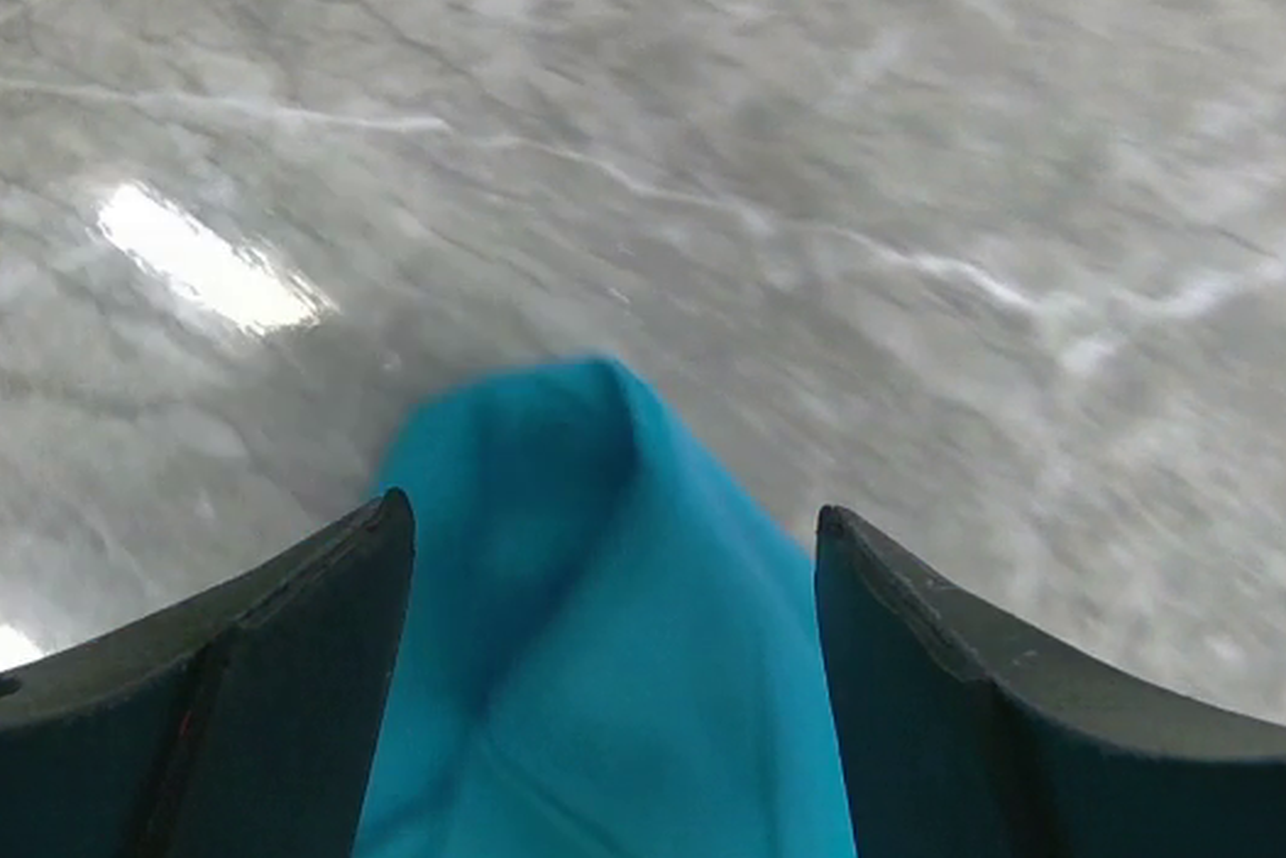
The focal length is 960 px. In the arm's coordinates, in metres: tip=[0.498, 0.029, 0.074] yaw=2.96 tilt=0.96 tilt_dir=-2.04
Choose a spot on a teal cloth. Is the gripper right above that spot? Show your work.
Teal cloth: pixel (607, 807)
Going straight down, the gripper lands at: (531, 499)
Error right in the picture ≈ 0.014 m
Error up in the picture ≈ -0.061 m
Picture right, in the arm's axes = (cos(yaw), sin(yaw)) = (cos(2.96), sin(2.96)) = (-0.984, 0.181)
Picture up, in the arm's axes = (-sin(yaw), cos(yaw)) = (-0.181, -0.984)
Move = error right × picture right + error up × picture up = 0.014 × (-0.984, 0.181) + (-0.061) × (-0.181, -0.984) = (-0.003, 0.063) m
Target = tip + move = (0.498, 0.029) + (-0.003, 0.063) = (0.495, 0.092) m
Length of the move = √((-0.003)² + 0.063²) = 0.063 m
Lined up (within 0.02 m)? 0.063 ≥ 0.02, so no
